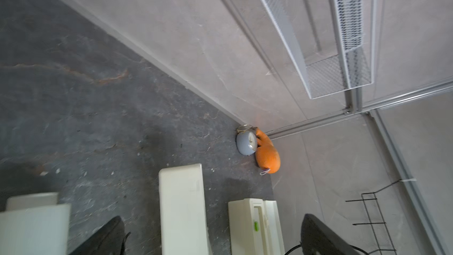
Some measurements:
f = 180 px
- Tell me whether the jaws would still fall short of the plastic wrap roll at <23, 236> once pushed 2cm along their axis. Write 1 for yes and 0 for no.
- 1
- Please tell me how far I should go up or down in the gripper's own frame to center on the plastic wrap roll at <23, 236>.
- You'd move 7.2cm down.
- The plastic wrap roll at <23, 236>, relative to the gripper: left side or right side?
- Left, I think.
